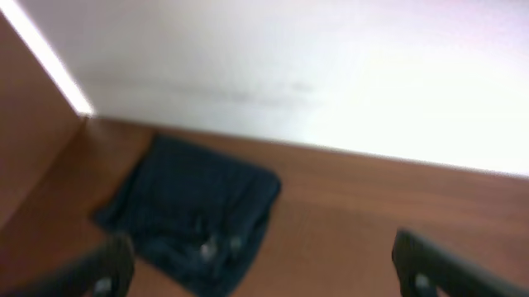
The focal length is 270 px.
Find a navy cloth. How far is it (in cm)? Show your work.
Pixel: (190, 205)
Endpoints: (137, 165), (257, 250)
Size in the image = √((257 - 137)² + (250 - 165)²) = 147 px
Real size ≈ 29.3 cm
Distance from the camera = focal length × real size / size in the image = 270 × 29.3 / 147 = 53.8 cm
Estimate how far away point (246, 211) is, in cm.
48.8
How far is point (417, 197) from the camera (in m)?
0.57
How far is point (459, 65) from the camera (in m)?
0.42
